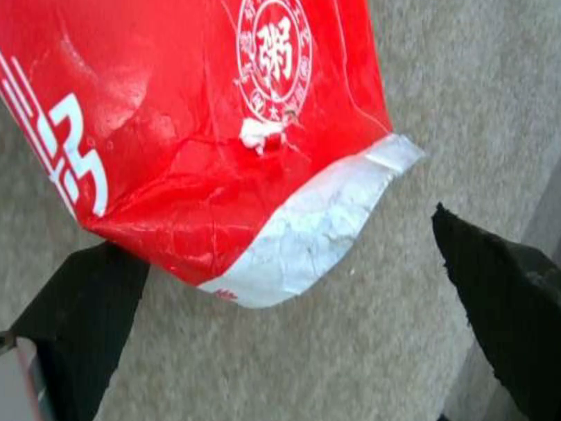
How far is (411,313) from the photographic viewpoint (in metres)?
0.279

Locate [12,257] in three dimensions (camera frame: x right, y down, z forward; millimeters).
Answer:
(-95, 13, 117)

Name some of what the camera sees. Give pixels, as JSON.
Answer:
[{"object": "packet", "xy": [181, 114]}]

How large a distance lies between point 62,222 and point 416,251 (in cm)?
24.2

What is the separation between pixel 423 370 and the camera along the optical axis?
12.01 inches

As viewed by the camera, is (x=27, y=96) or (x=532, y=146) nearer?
(x=27, y=96)

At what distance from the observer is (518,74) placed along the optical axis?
33.3 centimetres

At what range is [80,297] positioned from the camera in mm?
76

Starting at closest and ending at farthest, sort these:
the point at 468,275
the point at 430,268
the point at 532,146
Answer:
the point at 468,275 → the point at 430,268 → the point at 532,146

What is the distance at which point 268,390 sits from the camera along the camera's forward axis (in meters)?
0.198

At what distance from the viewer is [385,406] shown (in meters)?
0.277

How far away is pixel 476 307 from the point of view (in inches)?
4.05

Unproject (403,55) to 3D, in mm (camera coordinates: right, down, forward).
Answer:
(82, -78, 230)

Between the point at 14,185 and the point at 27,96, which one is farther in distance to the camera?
the point at 14,185

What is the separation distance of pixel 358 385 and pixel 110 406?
0.174 metres

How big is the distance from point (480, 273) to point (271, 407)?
0.463 feet

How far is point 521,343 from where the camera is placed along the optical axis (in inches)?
3.40

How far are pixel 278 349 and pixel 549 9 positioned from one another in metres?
0.380
